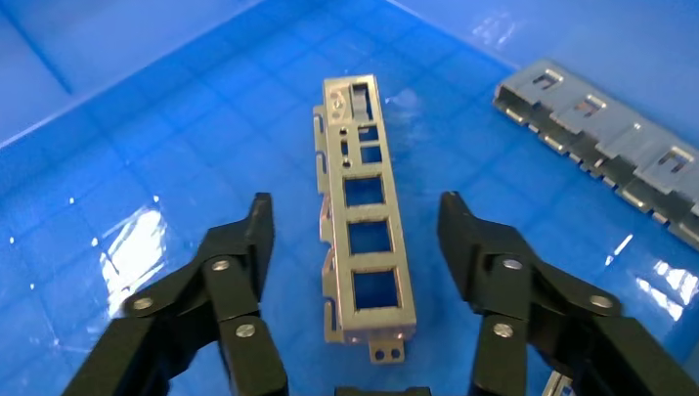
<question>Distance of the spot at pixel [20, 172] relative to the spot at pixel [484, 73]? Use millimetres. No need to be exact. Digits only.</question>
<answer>268</answer>
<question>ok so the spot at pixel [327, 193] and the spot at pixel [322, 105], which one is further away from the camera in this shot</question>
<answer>spot at pixel [322, 105]</answer>
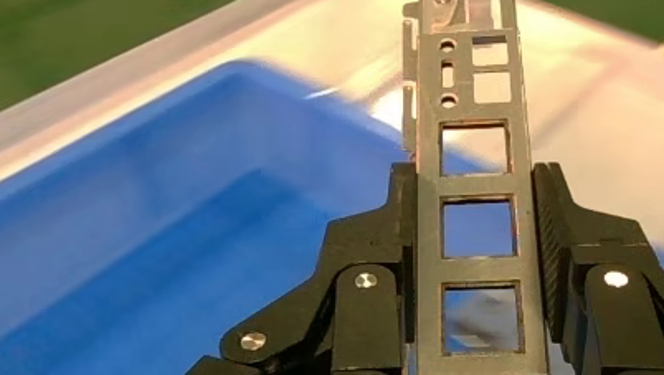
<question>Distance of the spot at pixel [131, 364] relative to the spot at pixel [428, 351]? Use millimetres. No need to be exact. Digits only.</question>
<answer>245</answer>
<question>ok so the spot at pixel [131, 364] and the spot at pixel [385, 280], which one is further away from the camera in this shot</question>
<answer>spot at pixel [131, 364]</answer>
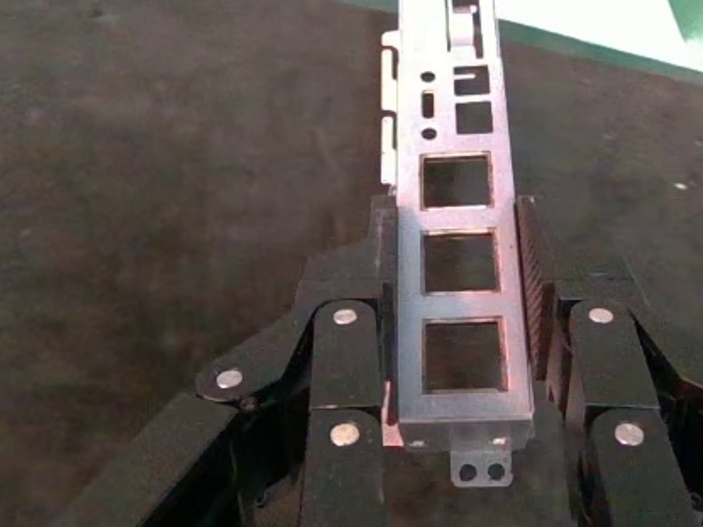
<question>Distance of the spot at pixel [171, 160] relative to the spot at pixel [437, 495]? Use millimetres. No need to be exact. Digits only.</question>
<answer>102</answer>
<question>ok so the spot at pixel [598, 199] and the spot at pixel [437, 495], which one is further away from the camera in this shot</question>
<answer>spot at pixel [598, 199]</answer>
